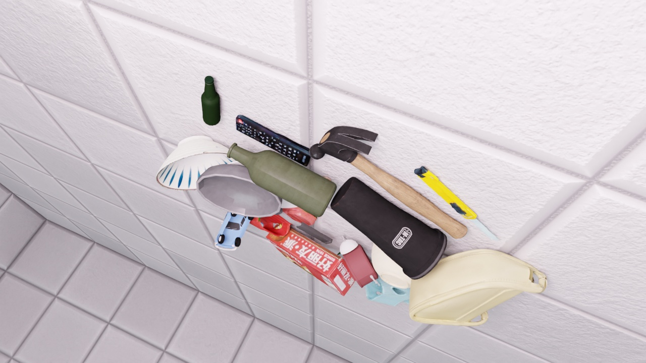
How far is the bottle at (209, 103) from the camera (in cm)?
80.6
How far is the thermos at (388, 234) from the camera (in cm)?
85.8
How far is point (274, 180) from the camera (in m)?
0.82
